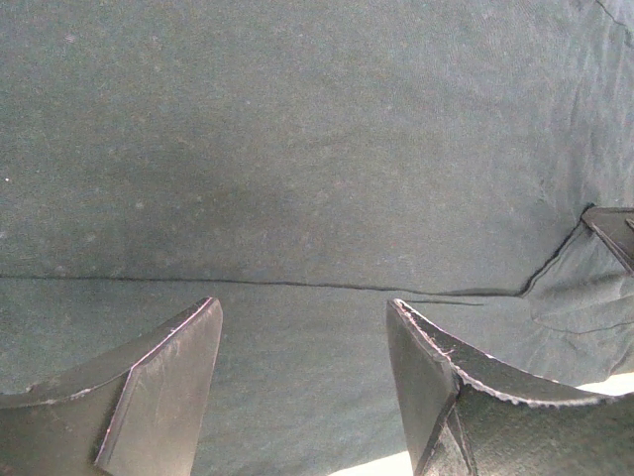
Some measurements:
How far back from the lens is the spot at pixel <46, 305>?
155 millimetres
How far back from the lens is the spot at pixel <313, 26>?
178 millimetres
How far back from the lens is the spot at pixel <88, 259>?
159 millimetres
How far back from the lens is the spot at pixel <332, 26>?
182 millimetres
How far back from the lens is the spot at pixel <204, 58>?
159 millimetres
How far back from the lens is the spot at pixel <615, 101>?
320 millimetres
